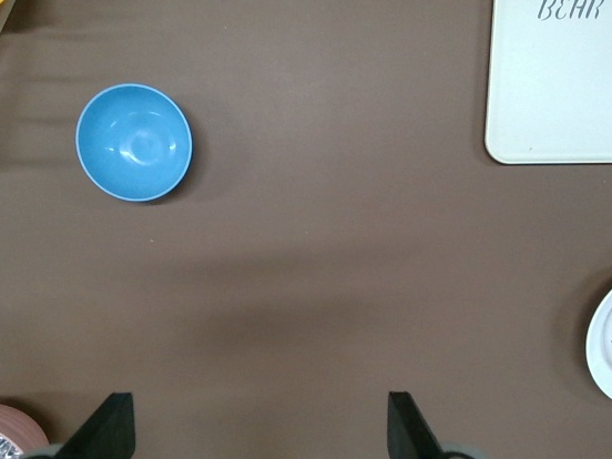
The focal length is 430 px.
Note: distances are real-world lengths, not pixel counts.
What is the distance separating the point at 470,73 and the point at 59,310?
63.2 cm

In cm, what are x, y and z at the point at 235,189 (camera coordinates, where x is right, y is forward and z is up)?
(-9.3, 56.2, 5.3)

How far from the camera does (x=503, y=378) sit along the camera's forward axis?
2.072ft

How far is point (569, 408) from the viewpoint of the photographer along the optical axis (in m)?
0.647

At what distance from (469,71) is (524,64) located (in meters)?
0.071

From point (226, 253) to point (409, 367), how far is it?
1.013 ft

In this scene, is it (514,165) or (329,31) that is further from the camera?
(514,165)

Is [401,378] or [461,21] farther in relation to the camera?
[401,378]

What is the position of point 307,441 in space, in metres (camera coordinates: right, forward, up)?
(0.002, 0.630, -0.316)

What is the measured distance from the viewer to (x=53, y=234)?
557 mm

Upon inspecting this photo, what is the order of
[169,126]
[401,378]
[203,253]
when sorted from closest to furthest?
[169,126], [203,253], [401,378]

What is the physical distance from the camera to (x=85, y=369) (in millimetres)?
591

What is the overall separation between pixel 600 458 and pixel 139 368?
0.707 metres

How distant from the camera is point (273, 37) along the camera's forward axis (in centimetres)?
53.4

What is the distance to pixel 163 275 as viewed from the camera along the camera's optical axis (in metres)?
0.575

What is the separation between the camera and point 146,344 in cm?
59.0

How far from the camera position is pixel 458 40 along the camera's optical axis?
0.549m

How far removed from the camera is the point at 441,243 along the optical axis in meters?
0.591

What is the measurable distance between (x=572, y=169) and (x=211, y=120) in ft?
1.581

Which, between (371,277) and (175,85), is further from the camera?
(371,277)

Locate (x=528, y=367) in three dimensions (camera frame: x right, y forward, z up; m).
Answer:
(0.324, 0.631, -0.202)

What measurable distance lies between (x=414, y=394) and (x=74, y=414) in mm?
495

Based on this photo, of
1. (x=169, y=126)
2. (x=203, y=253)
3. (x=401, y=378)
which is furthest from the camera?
(x=401, y=378)
